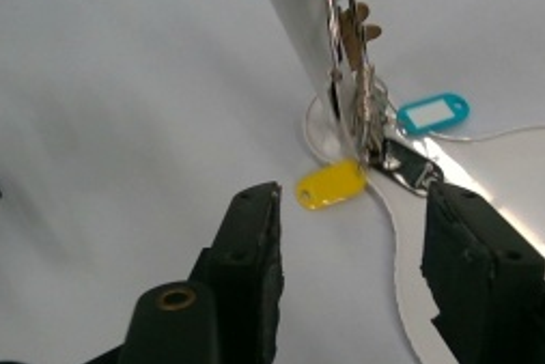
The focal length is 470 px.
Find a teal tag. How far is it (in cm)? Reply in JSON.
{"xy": [436, 110], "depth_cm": 28.9}
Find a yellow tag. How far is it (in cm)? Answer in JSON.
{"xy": [333, 184], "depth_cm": 28.7}
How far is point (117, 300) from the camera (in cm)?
31.5
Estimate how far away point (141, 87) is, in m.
0.343
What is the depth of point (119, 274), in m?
0.318
